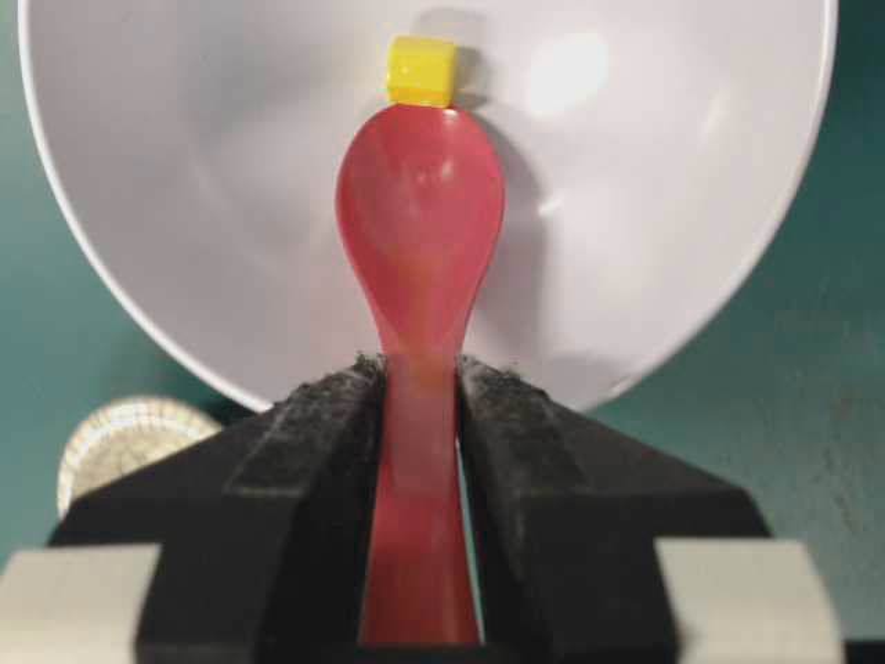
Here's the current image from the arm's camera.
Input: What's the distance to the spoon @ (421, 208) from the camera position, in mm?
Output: 188
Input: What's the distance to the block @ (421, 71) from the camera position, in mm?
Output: 205
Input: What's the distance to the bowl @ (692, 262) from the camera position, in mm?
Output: 178
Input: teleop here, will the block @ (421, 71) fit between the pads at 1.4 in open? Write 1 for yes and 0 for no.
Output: 1
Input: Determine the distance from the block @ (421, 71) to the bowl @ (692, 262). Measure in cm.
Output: 8
